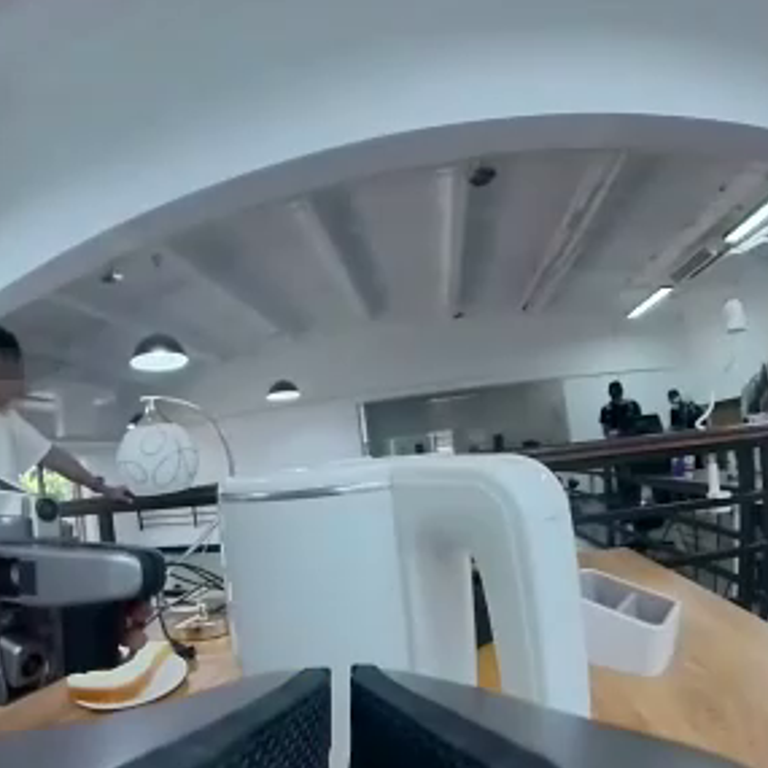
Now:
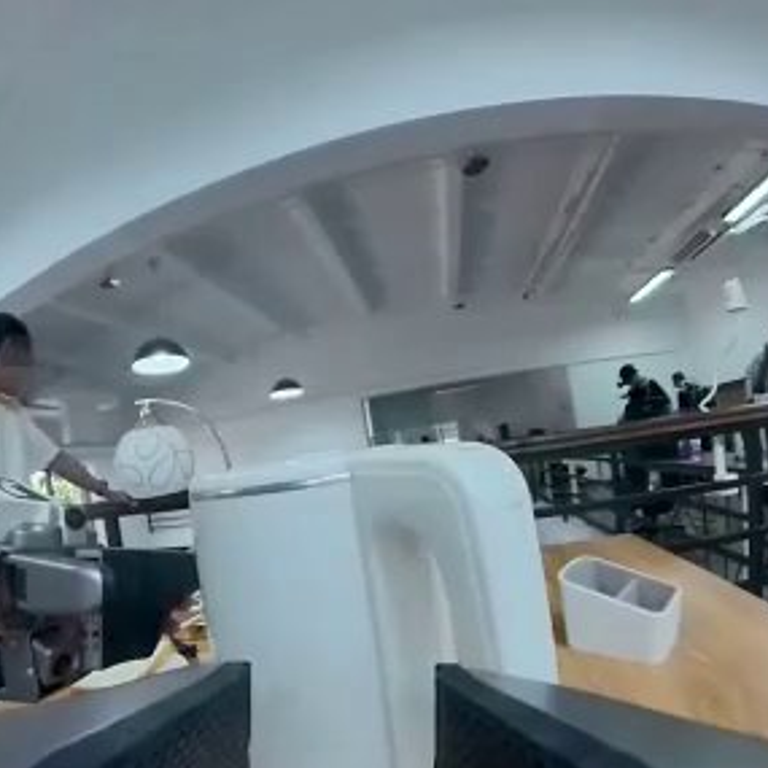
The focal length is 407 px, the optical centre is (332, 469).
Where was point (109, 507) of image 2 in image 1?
[103, 504]
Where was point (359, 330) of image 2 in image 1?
[358, 335]
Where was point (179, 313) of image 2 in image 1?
[179, 311]
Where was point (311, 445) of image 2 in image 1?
[305, 449]
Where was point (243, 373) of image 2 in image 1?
[241, 373]
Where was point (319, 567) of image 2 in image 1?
[354, 573]
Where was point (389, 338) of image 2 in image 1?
[387, 344]
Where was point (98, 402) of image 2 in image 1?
[94, 397]
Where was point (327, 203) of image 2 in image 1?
[332, 208]
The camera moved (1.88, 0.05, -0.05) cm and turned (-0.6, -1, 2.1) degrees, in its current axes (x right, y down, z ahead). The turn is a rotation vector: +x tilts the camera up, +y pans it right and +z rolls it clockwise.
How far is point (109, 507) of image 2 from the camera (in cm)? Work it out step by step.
In image 1: (103, 504)
Lens distortion: too large to triangulate
Depth by eye ≈ 159.2 cm
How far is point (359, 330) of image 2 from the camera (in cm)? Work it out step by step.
In image 1: (358, 335)
Lens distortion: small
With the camera's turn undone = (358, 335) rotated by (0.6, 1, -2.1) degrees = (360, 329)
Disparity in x = 360 − 359 = 1 px, too small to triangulate
Depth by eye ≈ 643.6 cm
